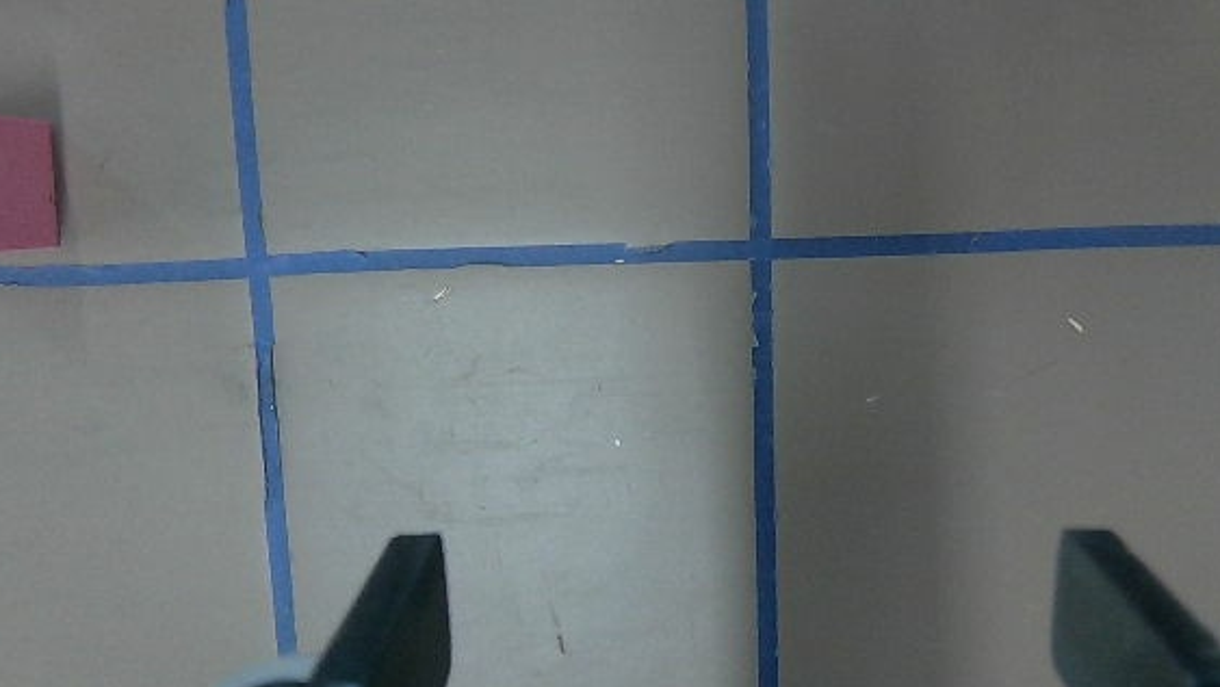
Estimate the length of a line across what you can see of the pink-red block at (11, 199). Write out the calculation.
Actual size ≈ 5.9 cm
Opposite edges: (11, 118), (11, 248)
Apparent size = 248 − 118 = 130 px
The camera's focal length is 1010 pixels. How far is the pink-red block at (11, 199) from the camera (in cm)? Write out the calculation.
Distance from the camera = focal length × actual size ÷ apparent size = 1010 × 5.9 ÷ 130 = 45.8 cm
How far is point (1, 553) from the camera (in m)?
0.507
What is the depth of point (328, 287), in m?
0.486
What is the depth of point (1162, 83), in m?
0.465
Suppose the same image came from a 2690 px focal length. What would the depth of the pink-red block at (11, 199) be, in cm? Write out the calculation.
Distance from the camera = focal length × actual size ÷ apparent size = 2690 × 5.9 ÷ 130 = 122.1 cm
